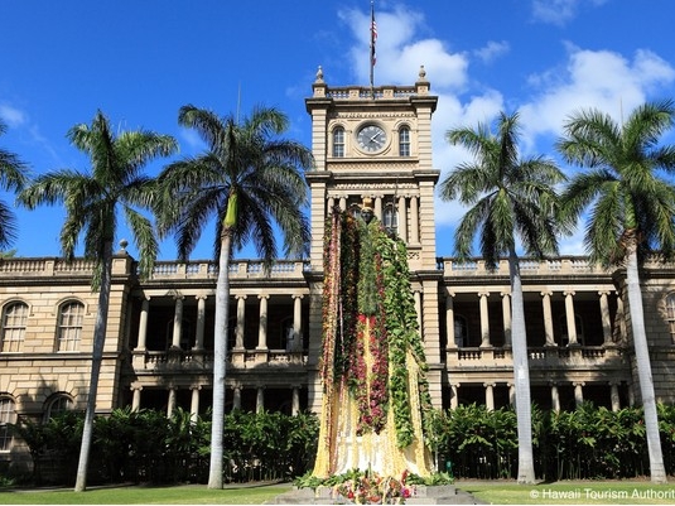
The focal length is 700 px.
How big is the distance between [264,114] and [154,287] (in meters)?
12.5

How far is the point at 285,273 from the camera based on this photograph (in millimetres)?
32751

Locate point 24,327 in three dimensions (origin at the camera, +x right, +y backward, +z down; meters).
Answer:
(-13.93, -31.64, 3.32)

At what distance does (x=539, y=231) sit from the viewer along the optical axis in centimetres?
2332

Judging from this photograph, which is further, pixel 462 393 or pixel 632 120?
pixel 462 393

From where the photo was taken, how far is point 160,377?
31173 mm

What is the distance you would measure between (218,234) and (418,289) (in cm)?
980

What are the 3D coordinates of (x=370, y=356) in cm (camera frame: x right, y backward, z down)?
(67, -1410, 210)

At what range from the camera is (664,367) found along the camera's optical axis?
29005 millimetres

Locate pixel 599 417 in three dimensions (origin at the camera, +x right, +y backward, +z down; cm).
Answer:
(908, -2377, 568)

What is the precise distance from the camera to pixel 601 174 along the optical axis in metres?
23.6

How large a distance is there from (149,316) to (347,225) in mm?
22141

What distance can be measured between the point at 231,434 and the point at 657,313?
61.8ft

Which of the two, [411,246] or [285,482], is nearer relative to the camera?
[285,482]

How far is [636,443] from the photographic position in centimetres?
2365

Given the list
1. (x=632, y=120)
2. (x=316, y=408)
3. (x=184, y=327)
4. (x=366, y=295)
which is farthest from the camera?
(x=184, y=327)

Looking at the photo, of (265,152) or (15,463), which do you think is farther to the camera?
(15,463)

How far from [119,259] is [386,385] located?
2130cm

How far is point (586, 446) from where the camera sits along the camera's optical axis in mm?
23716

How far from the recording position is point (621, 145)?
23.2m

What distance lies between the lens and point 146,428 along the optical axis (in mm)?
24462

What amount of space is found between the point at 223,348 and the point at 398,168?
1362cm

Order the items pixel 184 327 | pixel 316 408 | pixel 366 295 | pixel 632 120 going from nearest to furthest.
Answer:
1. pixel 366 295
2. pixel 632 120
3. pixel 316 408
4. pixel 184 327
